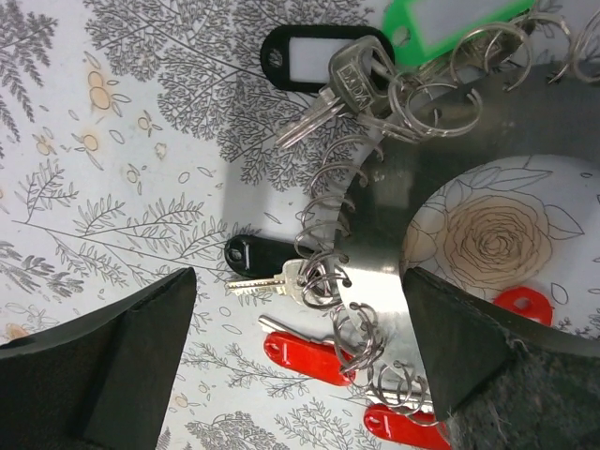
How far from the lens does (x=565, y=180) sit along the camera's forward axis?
121mm

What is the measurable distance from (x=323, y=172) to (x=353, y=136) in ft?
0.06

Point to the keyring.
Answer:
(384, 196)

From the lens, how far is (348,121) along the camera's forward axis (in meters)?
0.14

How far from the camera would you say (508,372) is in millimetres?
76

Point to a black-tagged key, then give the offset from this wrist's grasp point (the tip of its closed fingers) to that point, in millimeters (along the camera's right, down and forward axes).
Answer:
(322, 66), offset (8, -77, -18)

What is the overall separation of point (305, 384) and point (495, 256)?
11.8 cm

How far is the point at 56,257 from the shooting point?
0.22 meters

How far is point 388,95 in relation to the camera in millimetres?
123

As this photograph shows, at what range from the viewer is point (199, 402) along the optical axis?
0.761 ft

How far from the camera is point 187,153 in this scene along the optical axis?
164 millimetres

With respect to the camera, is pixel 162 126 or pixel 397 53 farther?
pixel 162 126

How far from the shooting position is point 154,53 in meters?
0.15

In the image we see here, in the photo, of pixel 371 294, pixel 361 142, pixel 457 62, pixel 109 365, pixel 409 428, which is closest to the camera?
pixel 109 365

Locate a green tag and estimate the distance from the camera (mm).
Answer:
[441,23], 114 mm

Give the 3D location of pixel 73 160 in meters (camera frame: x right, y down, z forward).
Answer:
(-0.118, -0.035, 0.187)

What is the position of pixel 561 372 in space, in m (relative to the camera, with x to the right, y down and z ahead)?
(0.043, 0.024, 0.060)

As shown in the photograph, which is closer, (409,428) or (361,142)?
(361,142)

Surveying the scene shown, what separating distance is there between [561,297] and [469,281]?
32 millimetres

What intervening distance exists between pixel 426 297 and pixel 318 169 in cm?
6.3
